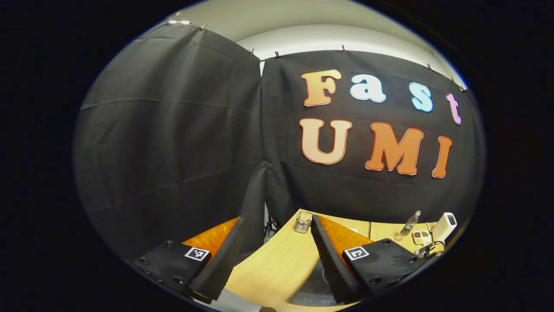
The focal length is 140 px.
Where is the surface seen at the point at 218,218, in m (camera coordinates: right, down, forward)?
(-0.350, 0.406, 0.699)

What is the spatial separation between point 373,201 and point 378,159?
1.029 ft

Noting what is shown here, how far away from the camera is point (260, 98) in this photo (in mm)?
1035

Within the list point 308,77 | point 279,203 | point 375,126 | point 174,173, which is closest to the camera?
point 174,173

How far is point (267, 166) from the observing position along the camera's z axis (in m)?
1.122

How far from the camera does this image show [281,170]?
1.111 metres

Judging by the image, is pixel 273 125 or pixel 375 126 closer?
pixel 375 126

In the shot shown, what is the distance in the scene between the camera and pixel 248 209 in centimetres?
96.0

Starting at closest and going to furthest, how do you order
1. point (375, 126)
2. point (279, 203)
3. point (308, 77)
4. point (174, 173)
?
point (174, 173) < point (375, 126) < point (308, 77) < point (279, 203)

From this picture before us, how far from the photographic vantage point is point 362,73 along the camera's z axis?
63.6cm

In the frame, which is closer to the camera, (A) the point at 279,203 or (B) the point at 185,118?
(B) the point at 185,118

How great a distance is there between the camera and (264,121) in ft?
3.496

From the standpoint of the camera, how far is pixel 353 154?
0.766 metres

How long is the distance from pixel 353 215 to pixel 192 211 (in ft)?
3.298

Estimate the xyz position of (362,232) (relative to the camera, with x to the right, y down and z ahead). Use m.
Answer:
(0.505, 0.501, 0.593)

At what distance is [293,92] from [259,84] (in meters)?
0.308

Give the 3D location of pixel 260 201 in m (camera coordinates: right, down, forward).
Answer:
(-0.131, 0.392, 1.047)

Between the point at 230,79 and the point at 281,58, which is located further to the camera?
the point at 281,58

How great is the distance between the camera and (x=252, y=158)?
3.220 feet

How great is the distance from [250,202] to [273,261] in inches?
22.80

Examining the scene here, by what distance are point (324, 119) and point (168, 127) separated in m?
0.885

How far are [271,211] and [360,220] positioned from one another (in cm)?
79.9

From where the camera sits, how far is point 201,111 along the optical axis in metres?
0.587
